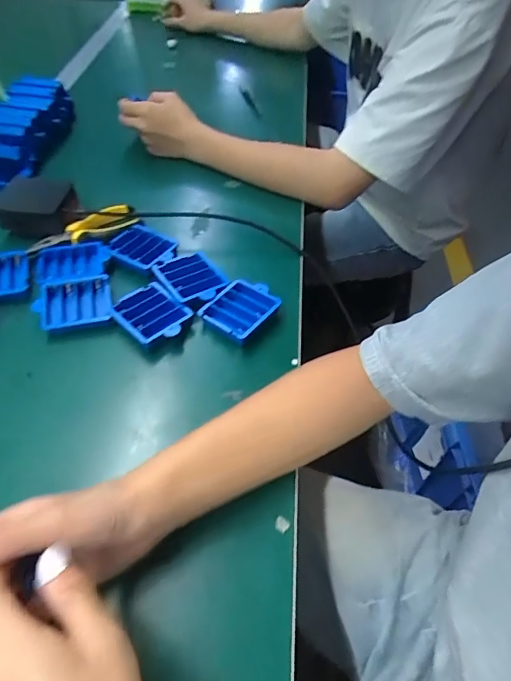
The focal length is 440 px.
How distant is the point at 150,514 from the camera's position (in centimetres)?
29.4

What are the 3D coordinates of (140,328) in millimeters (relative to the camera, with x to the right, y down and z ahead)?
(-119, -12, 459)

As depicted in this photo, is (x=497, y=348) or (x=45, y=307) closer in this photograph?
(x=497, y=348)

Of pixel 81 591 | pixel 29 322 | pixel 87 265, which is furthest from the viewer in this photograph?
pixel 87 265

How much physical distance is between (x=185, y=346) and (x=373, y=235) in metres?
0.483

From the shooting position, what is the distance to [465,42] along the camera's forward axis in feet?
1.647

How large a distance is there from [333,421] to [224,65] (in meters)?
1.162

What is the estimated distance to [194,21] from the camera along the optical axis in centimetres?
109.2

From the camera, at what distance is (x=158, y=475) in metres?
0.304

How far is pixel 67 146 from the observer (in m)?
0.697

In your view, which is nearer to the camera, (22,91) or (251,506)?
(251,506)

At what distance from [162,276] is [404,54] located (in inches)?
15.90

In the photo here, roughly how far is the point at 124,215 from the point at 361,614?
0.527 m

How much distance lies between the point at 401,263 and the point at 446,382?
562 millimetres

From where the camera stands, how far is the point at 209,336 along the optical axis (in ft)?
1.581

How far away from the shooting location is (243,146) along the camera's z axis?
633mm

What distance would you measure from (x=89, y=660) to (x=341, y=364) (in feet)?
0.877

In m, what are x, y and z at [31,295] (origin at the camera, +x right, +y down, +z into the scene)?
(-0.244, -0.049, 0.482)

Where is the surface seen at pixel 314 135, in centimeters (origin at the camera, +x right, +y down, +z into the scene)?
(13.5, -47.3, 102.0)

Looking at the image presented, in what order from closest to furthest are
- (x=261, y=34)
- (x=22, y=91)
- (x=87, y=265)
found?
(x=87, y=265) < (x=22, y=91) < (x=261, y=34)

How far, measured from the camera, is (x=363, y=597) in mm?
445

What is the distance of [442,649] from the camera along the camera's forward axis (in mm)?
388

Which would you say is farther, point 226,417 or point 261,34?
point 261,34
